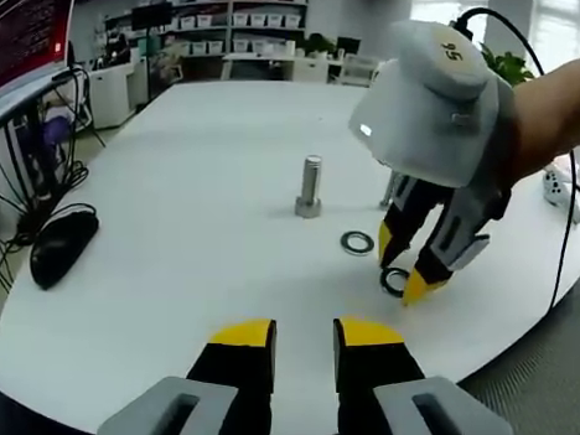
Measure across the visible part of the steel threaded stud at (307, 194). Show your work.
True size ≈ 7.1 cm
Edges: (307, 217), (309, 155)
Size in pixels = √((309 − 307)² + (217 − 155)²) = 62 px
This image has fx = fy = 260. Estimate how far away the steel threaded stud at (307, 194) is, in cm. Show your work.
Distance from the camera = focal length × true size ÷ size in pixels = 260 × 7.1 ÷ 62 = 29.8 cm
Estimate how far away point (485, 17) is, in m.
1.79
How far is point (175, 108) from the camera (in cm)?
64.6
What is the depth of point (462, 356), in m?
0.16
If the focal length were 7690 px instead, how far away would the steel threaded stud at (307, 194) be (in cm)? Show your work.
Distance from the camera = focal length × true size ÷ size in pixels = 7690 × 7.1 ÷ 62 = 880.6 cm
